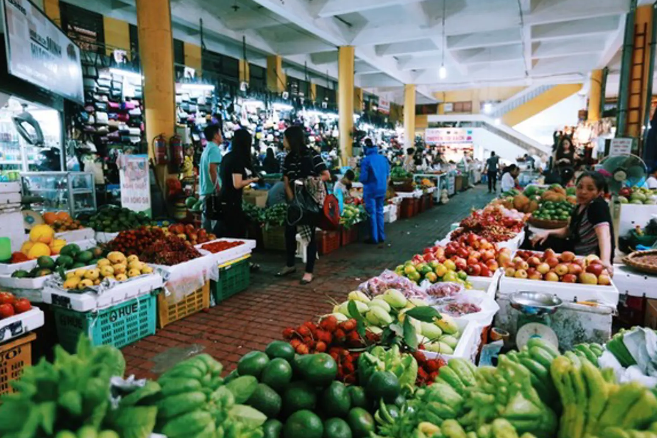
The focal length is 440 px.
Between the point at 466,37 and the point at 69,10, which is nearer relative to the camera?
the point at 69,10

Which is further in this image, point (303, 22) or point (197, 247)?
point (303, 22)

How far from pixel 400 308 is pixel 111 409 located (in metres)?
1.88

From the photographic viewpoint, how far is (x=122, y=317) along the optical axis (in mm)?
3786

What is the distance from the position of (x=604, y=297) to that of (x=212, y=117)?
9583mm

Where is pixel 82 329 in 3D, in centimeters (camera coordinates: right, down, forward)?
(-195, 88, 348)

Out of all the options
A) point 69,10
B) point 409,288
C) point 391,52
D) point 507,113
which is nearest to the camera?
point 409,288

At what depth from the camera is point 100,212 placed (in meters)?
5.86

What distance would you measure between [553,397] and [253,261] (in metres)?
5.93

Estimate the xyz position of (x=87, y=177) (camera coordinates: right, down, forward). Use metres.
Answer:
(-3.81, -0.65, 6.91)

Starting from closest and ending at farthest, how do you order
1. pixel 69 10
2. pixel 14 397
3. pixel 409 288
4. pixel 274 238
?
pixel 14 397 → pixel 409 288 → pixel 274 238 → pixel 69 10

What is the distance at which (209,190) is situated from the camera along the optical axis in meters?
6.13

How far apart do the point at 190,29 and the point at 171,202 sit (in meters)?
6.84

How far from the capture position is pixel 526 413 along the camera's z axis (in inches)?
44.4

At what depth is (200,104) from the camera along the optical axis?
10.5m

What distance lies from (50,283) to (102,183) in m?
5.38

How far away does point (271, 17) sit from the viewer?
11986mm

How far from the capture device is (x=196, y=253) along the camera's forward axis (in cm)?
459

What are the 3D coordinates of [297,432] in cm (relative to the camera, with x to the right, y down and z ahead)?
(-11, 74, 151)

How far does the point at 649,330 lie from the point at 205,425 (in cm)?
160

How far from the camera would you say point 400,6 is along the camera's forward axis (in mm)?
11813

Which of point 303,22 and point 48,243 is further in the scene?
point 303,22

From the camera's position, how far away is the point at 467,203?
1523 centimetres
